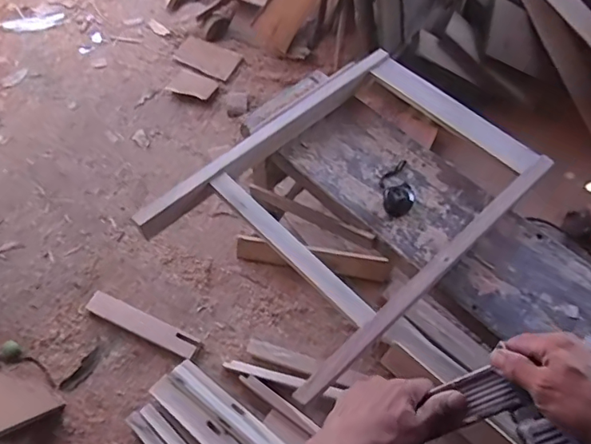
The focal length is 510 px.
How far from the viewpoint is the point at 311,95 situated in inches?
49.26

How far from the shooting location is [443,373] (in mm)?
1371

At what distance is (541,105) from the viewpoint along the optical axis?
1.834 m

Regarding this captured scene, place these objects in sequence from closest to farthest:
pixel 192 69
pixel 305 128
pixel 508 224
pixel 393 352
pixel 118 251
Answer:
pixel 508 224, pixel 305 128, pixel 393 352, pixel 118 251, pixel 192 69

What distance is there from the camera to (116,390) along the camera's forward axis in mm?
1382

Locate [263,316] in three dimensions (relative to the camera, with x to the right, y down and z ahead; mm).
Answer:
(-93, 279, 1489)

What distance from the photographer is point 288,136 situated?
1.253 m

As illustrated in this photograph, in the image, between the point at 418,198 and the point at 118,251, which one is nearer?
the point at 418,198

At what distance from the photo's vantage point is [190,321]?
148.8cm

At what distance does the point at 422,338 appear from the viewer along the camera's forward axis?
141.4 centimetres

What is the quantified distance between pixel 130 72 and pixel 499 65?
4.664 ft

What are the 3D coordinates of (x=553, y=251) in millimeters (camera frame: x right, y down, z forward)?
(536, 62, 1048)

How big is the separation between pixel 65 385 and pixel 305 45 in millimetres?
1485

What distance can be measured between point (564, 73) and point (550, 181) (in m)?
0.419

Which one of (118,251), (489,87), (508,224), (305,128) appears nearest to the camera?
(508,224)

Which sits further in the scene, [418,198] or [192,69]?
[192,69]

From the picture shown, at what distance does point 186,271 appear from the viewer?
158.2 cm

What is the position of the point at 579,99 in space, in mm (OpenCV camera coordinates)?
(1039, -449, 1849)

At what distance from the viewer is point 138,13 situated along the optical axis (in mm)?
2238

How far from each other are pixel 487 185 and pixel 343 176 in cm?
52.8

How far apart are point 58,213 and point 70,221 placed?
0.182 ft

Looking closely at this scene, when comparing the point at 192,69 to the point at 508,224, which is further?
the point at 192,69

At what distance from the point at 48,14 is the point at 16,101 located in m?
0.564
